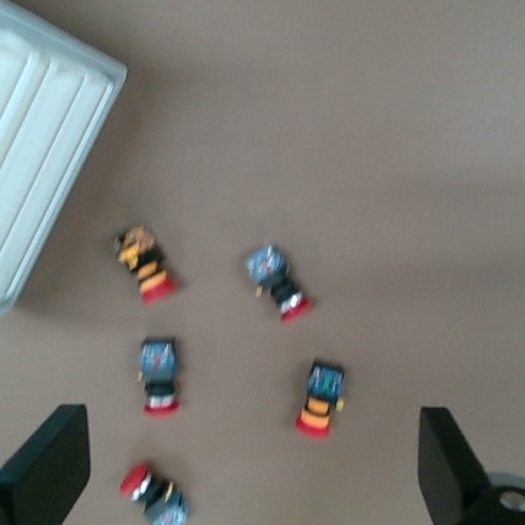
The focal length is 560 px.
Q1. hmm, the red-capped buttons at pixel [321, 396]... left of my hand or right?
A1. right

Q2. How much more must the gripper move forward for its fingers to be level with the red-capped buttons at pixel [321, 396], in metres?
A2. 0.412 m

